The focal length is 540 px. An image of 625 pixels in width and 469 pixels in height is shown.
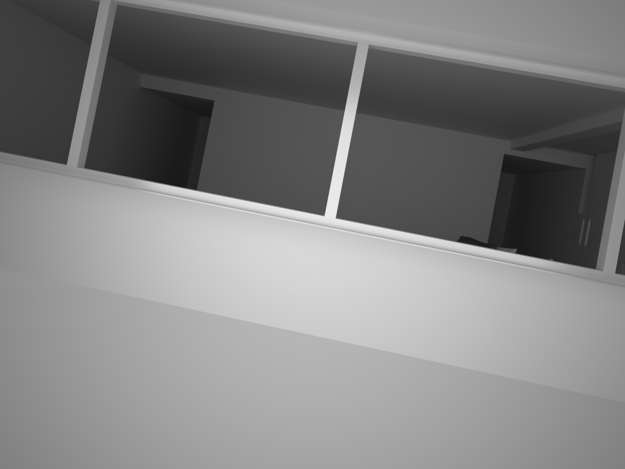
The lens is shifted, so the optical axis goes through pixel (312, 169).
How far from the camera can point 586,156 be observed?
30.3ft

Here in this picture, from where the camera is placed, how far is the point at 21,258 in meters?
4.31

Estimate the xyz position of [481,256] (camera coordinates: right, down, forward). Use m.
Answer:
(1.18, 0.60, 3.75)

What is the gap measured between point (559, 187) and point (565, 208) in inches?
24.3

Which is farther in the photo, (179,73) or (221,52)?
(179,73)

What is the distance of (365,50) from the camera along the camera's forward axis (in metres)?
3.86

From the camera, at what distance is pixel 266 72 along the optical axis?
7370 mm

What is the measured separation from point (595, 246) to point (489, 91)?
401 cm

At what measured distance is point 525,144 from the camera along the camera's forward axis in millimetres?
8466

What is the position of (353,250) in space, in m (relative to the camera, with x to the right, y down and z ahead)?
(0.31, 0.61, 4.13)

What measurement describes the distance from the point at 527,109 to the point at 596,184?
3223 millimetres

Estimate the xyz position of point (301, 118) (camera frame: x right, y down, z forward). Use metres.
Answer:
(-0.20, -0.93, 9.60)

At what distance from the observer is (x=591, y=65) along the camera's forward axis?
13.3 ft

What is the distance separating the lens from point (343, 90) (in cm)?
753

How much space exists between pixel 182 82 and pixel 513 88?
616cm

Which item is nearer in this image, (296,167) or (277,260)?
(277,260)

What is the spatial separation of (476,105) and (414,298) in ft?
11.6

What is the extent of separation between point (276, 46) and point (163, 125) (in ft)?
20.5

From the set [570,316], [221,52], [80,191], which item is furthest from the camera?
[221,52]

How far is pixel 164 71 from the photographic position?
29.7 feet

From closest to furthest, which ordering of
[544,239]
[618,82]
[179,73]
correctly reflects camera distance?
[618,82]
[179,73]
[544,239]

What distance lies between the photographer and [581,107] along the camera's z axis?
581 centimetres
